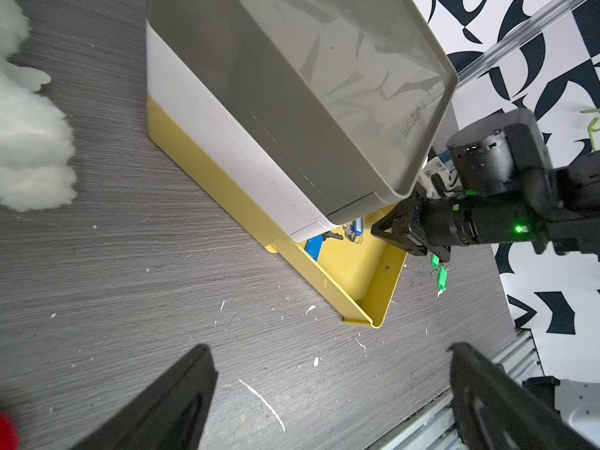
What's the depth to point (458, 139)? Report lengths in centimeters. Roughly 21.4 cm
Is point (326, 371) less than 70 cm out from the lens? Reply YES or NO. YES
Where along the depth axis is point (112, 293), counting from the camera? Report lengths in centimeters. Roughly 25.4 cm
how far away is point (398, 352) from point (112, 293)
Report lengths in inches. Roughly 15.2 in
